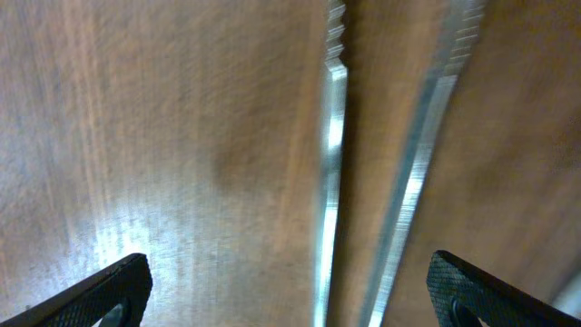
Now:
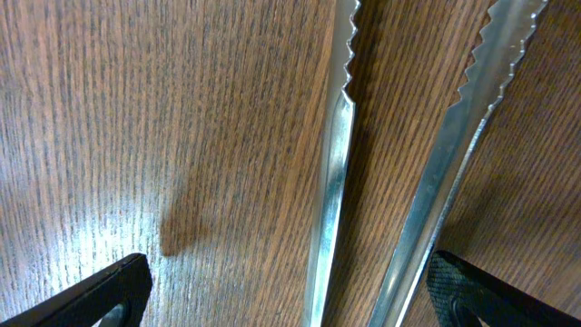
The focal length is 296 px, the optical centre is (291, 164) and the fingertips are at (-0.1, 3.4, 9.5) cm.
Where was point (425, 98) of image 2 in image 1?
[404, 65]
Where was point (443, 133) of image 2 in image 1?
[419, 95]
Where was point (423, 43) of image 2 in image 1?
[398, 18]
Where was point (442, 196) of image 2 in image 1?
[424, 150]
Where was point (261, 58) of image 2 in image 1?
[262, 41]
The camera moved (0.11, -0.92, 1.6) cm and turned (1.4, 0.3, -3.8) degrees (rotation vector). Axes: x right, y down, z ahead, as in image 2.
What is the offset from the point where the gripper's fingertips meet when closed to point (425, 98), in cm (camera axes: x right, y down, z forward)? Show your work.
In image 1: (404, 65)
Lens distortion: small
Without the rotation = (404, 65) rotated by (-1.4, -0.3, 3.8) degrees = (407, 81)
Disparity in x = 407 - 425 = -18 px
Pixels from centre = 407 - 291 = 116 px
Depth = (focal length * move right - pixels from centre * move ahead) / disparity = (296 * 0.11 - 116 * 1.6) / (-18) = (32.56 - 185.6) / (-18) = -153.04 / (-18) = 8.5 cm
Right of the camera = (x - centre x) * depth / focal length = (425 - 291) * 8.5 / 296 = 3.8 cm
Down from the camera = (y - centre y) * depth / focal length = (98 - 164) * 8.5 / 296 = -1.9 cm
Offset = (right, down, depth) - fingertips = (3.8, -1.9, 8.5) - (-0.1, 3.4, 9.5) = (3.9, -5.3, -1.0) cm
If I closed now, would that point be between the fingertips? no
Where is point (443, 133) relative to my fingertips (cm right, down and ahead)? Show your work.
In image 1: (419, 95)
Lens distortion: small
Without the rotation = (419, 95) rotated by (-1.4, -0.3, 3.8) degrees = (421, 111)
Disparity in x = 421 - 443 = -22 px
Pixels from centre = 421 - 291 = 130 px
Depth = (focal length * move right - pixels from centre * move ahead) / disparity = (296 * 0.11 - 130 * 1.6) / (-22) = (32.56 - 208) / (-22) = -175.44 / (-22) = 8.0 cm
Right of the camera = (x - centre x) * depth / focal length = (443 - 291) * 8.0 / 296 = 4.1 cm
Down from the camera = (y - centre y) * depth / focal length = (133 - 164) * 8.0 / 296 = -0.8 cm
Offset = (right, down, depth) - fingertips = (4.1, -0.8, 8.0) - (-0.1, 3.4, 9.5) = (4.2, -4.2, -1.5) cm
If I closed now, would that point be between the fingertips? no
